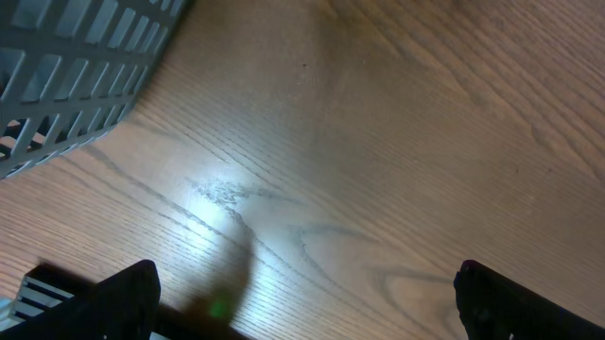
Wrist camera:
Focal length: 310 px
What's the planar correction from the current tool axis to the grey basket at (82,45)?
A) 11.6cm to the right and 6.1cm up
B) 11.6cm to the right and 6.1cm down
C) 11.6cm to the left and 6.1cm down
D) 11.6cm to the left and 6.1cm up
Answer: D
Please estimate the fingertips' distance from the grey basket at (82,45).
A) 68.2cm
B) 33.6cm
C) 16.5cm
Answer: C
